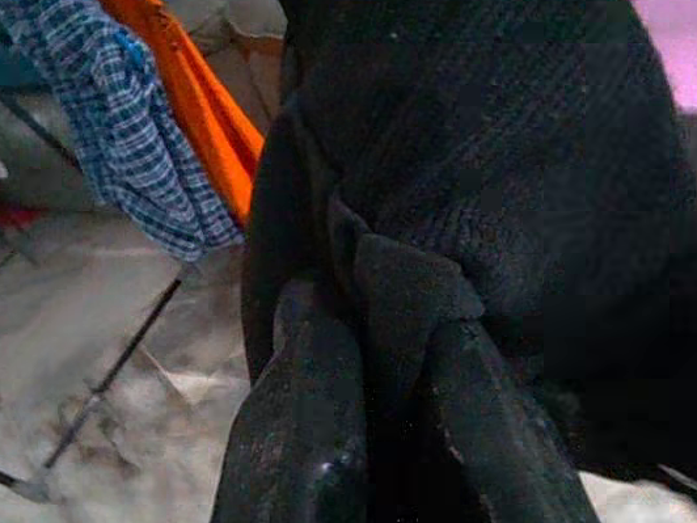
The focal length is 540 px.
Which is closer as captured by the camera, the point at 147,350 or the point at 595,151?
the point at 595,151

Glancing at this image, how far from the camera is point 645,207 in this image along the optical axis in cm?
8.9

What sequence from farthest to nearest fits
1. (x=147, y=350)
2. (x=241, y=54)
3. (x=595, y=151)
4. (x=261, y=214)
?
(x=147, y=350), (x=241, y=54), (x=261, y=214), (x=595, y=151)

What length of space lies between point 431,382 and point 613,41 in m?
0.06

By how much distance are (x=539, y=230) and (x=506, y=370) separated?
29mm

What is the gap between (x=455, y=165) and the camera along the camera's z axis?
0.256 feet

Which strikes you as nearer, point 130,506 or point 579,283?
point 579,283

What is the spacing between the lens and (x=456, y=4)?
0.07m

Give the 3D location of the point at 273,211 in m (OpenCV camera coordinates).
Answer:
(-0.016, -0.010, 0.111)

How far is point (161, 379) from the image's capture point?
3.249ft

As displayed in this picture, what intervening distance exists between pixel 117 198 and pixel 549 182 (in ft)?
1.93

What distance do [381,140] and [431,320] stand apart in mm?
29

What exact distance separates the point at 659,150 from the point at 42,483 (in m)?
1.07

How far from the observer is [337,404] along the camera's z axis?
0.06 meters

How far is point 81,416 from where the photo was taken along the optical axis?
97.3 centimetres

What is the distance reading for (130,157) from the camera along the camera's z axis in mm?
503

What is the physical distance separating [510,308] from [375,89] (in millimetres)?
40

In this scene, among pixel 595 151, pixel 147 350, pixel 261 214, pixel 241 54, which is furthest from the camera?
pixel 147 350

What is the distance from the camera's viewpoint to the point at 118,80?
462mm

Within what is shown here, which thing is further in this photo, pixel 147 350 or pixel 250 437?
pixel 147 350

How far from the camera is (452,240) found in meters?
0.08

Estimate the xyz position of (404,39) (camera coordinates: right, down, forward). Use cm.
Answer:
(0.8, -3.2, 7.7)

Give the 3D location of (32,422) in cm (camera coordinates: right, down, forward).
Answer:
(-61.0, 31.1, 100.1)
